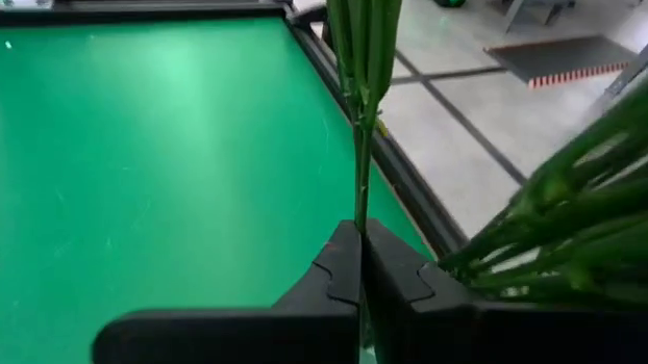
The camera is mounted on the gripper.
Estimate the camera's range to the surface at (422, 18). Approximately 265.5 cm
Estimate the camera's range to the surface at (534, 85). Approximately 218.7 cm
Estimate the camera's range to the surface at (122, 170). Approximately 27.3 cm
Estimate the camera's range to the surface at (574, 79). Approximately 231.6 cm
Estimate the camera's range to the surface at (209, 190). Approximately 27.4 cm
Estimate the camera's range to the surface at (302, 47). Approximately 43.8 cm
